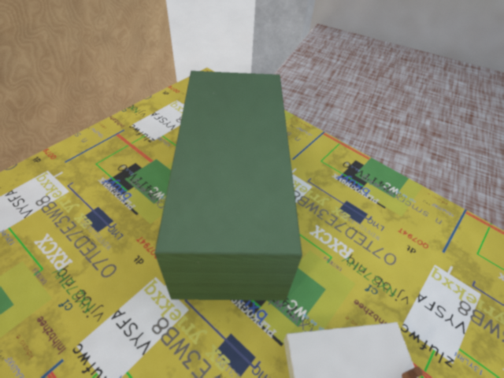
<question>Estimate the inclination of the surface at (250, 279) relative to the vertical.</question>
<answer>0 degrees</answer>
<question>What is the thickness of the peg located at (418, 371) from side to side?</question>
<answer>0.5 centimetres</answer>
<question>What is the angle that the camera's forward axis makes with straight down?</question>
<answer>40 degrees</answer>
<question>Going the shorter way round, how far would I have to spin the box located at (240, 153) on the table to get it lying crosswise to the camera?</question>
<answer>89 degrees</answer>
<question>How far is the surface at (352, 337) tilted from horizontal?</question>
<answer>0 degrees</answer>
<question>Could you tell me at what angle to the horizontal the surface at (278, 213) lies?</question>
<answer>0 degrees</answer>
